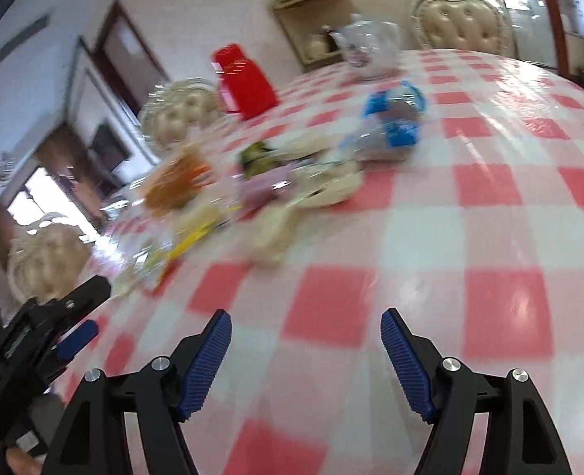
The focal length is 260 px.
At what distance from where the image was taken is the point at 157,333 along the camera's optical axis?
0.712ft

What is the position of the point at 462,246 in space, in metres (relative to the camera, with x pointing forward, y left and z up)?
(0.140, -0.111, -0.005)

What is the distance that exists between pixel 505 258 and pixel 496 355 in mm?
64

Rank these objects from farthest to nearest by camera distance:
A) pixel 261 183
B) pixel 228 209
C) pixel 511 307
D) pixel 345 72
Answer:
pixel 345 72 > pixel 228 209 > pixel 261 183 > pixel 511 307

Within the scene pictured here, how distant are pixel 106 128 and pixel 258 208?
368.4cm

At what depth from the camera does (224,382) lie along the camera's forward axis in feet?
0.493

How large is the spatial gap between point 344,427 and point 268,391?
0.171 ft

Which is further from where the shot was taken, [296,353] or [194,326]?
[194,326]

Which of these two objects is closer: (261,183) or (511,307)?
(511,307)

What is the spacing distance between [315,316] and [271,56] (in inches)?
56.30

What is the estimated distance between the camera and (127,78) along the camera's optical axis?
1.923m

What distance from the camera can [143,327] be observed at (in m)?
0.234

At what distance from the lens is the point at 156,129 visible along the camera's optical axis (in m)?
1.186

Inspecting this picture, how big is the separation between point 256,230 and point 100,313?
1.050ft

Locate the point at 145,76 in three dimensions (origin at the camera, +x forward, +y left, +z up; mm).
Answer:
(2093, 1668, 1811)

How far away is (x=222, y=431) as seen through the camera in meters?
0.123

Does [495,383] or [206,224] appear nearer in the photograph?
[495,383]

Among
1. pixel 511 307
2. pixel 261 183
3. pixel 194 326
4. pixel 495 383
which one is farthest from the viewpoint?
pixel 261 183

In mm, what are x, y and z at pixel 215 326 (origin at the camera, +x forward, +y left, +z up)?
(99, 33, -37)

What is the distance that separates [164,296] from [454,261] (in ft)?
0.902

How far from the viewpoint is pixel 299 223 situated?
0.232 m

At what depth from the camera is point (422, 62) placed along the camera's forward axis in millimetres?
488

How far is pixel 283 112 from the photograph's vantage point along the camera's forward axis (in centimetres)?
55.6
